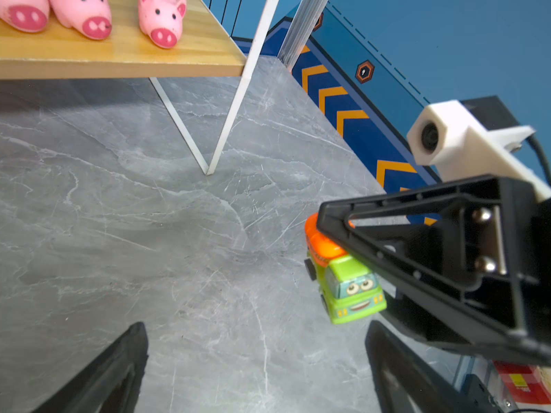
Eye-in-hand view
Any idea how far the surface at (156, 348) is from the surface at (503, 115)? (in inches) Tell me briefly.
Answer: Close to 12.5 inches.
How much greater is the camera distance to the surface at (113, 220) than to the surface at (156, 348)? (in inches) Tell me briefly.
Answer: by 1.3 inches
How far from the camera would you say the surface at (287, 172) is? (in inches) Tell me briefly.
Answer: 16.7 inches, roughly.
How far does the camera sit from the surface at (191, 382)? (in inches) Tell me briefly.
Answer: About 8.5 inches from the camera.
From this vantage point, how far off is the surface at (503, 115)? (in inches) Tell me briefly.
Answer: The camera is 6.1 inches from the surface at (503, 115).
